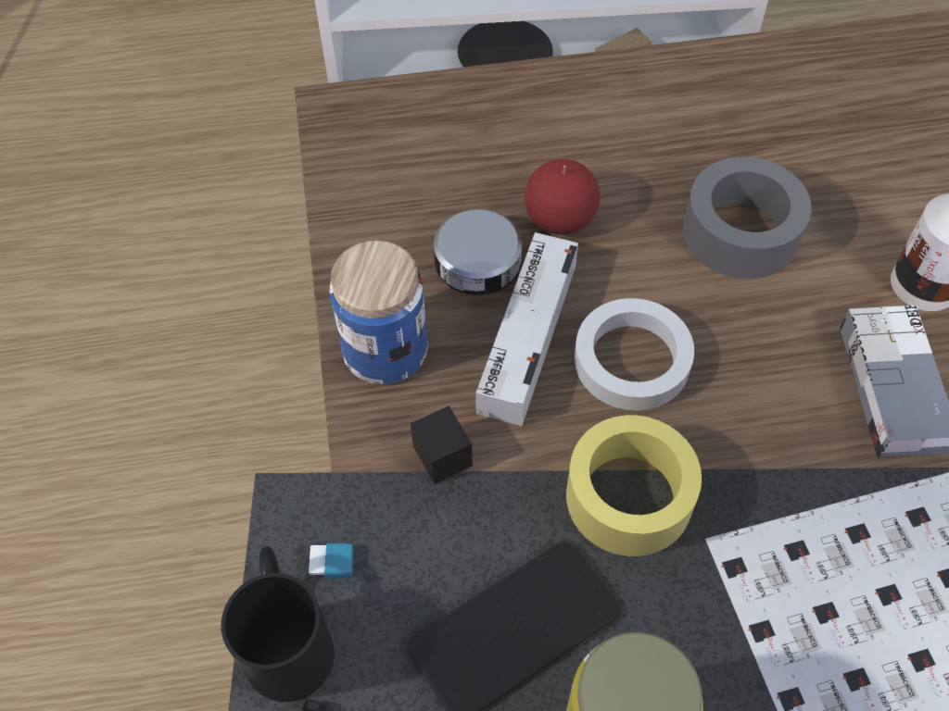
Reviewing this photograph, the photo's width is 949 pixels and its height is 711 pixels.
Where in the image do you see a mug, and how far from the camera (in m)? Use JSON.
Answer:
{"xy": [278, 633], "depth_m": 0.869}

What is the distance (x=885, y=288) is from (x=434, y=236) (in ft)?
1.452

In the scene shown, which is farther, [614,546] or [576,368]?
[576,368]

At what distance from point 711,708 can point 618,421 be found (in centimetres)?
23.9

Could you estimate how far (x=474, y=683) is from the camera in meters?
0.842

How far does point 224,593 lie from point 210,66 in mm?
1250

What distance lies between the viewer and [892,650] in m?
0.861

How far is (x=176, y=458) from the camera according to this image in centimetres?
191.9

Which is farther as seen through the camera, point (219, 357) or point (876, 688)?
point (219, 357)

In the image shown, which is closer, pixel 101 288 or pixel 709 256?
pixel 709 256

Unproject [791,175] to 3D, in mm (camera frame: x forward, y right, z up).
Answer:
(1064, 311, 177)

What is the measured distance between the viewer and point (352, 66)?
6.213 ft

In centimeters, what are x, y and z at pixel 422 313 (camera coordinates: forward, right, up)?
(94.6, -4.6, 3.7)

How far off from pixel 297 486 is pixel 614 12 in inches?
42.19

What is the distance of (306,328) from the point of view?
2.065 m

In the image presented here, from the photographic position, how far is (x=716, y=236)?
102.4cm

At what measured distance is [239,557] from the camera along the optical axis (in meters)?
1.818

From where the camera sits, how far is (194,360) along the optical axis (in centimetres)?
202.8
